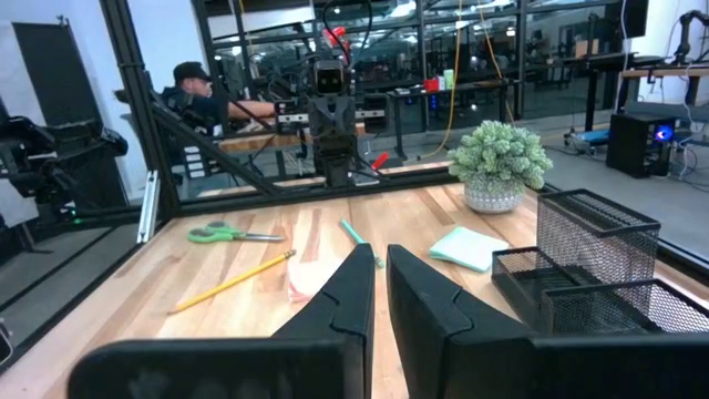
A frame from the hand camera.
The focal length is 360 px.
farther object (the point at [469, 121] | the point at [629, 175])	point at [469, 121]
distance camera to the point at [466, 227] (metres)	0.56
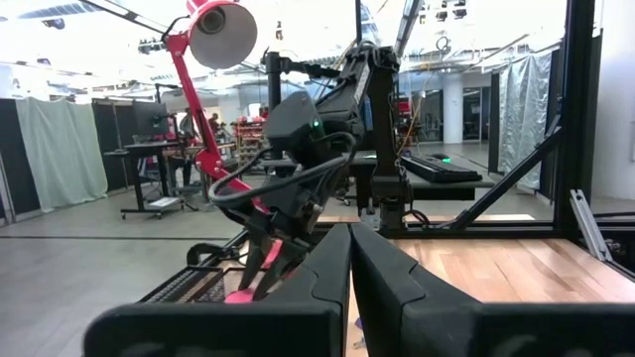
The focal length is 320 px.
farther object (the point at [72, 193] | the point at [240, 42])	point at [72, 193]
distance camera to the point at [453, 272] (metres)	0.58
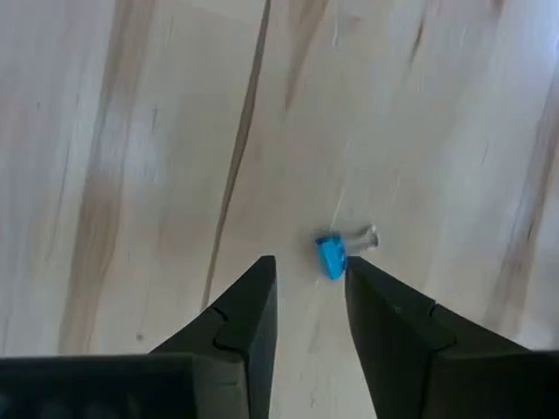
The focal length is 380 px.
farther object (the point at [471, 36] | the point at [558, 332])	point at [558, 332]
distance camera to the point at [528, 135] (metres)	0.15
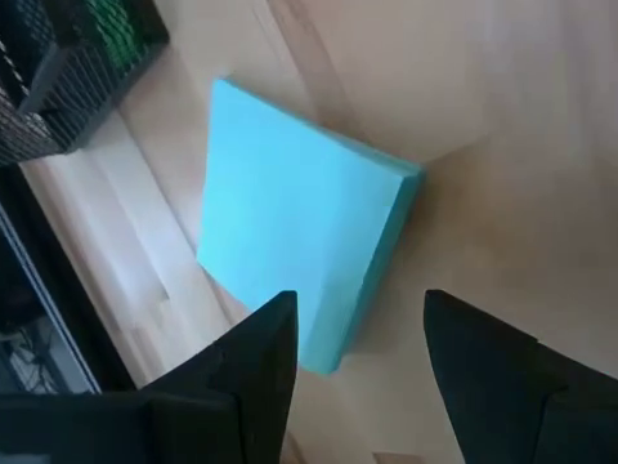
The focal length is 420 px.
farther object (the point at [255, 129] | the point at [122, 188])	point at [122, 188]
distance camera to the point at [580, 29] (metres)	0.08
